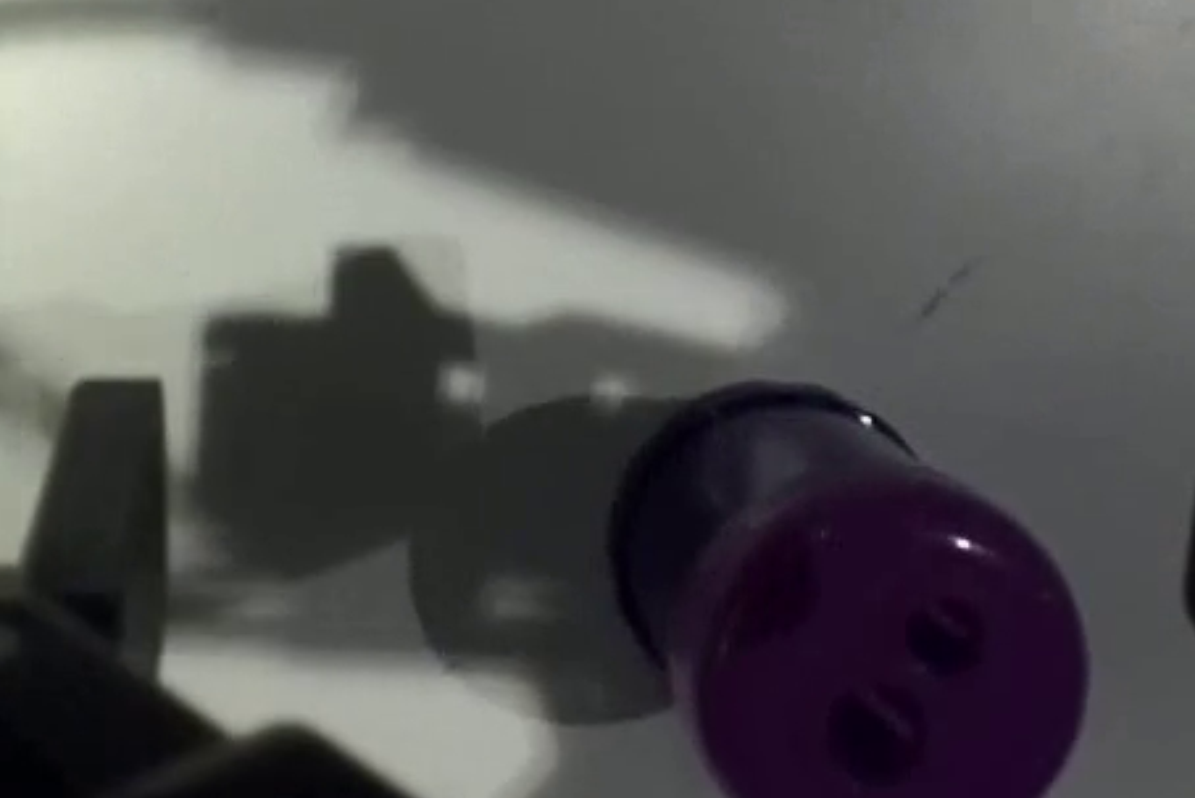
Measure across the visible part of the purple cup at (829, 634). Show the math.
Physical size ~ 4.1 cm
Endpoints: (706, 758), (971, 493)
Apparent size = sqrt((971 - 706)**2 + (758 - 493)**2) = 375 px
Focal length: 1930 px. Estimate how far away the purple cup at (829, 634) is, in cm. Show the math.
Distance = focal length * physical size / apparent size = 1930 * 4.1 / 375 = 21.1 cm
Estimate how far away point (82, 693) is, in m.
0.110
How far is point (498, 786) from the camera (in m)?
0.274
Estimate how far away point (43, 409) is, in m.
0.266
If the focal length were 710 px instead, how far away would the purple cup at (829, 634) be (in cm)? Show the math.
Distance = focal length * physical size / apparent size = 710 * 4.1 / 375 = 7.8 cm
